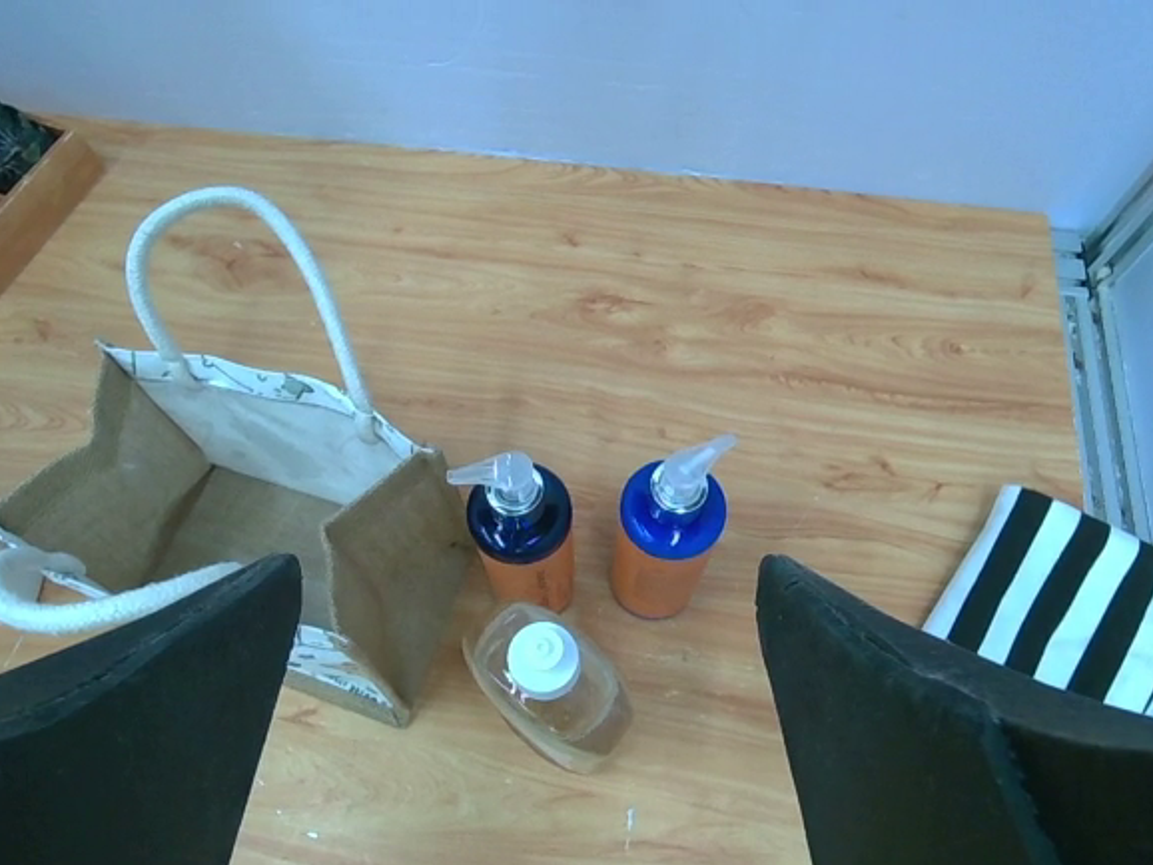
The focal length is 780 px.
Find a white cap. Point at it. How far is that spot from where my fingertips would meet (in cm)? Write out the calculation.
Where the fingertips would meet: at (525, 574), depth ≈ 14.9 cm
White cap: at (545, 662), depth ≈ 31.9 cm
Ahead = object depth − fingertip depth = 31.9 − 14.9 = 17.0 cm
Right of the fingertips ≈ 0.1 cm
Down from the fingertips ≈ 5.8 cm
Total distance = √(ahead² + right² + down²) = √(17.0² + 0.1² + 5.8²) = 18.0 cm
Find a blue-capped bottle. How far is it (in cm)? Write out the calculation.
Location: (673, 509)
Edges: (622, 517), (723, 530)
Apparent span = √((723 − 622)² + (530 − 517)²) = 102 px
Real span ≈ 5.2 cm
Depth = focal length × real span / apparent span = 780 × 5.2 / 102 = 39.8 cm
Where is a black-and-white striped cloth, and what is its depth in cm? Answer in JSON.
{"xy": [1058, 596], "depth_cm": 48.9}
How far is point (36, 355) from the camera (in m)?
0.62
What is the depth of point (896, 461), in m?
0.56
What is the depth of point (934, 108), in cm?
58.7
